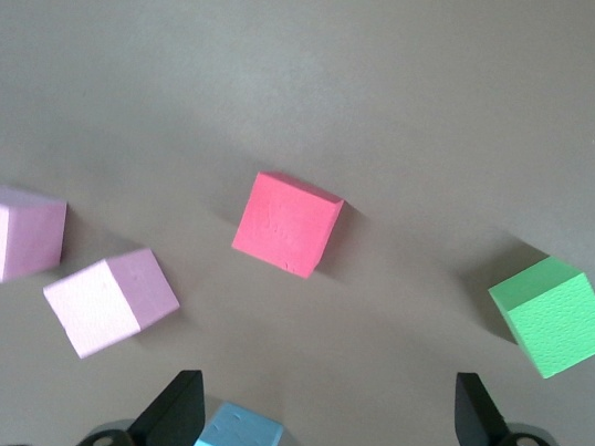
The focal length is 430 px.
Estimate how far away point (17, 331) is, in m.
0.410
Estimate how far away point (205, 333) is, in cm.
39.6
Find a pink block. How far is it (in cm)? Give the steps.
Position in the image: (290, 216)
Endpoints: (246, 206), (327, 239)
Span in pixels = √((327 − 246)² + (239 − 206)²) = 87 px
Real span ≈ 6.4 cm
Distance = focal length × real span / span in pixels = 430 × 6.4 / 87 = 31.6 cm
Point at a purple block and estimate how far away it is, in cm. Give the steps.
Position in the image: (32, 219)
Endpoints: (33, 194), (33, 272)
Span in pixels = 272 − 194 = 78 px
Real span ≈ 6.8 cm
Distance = focal length × real span / span in pixels = 430 × 6.8 / 78 = 37.5 cm
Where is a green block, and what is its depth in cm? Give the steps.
Position in the image: (553, 312)
Endpoints: (529, 267), (579, 361)
Span in pixels = √((579 − 529)² + (361 − 267)²) = 106 px
Real span ≈ 8.1 cm
Distance = focal length × real span / span in pixels = 430 × 8.1 / 106 = 32.9 cm
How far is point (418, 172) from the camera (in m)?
0.360
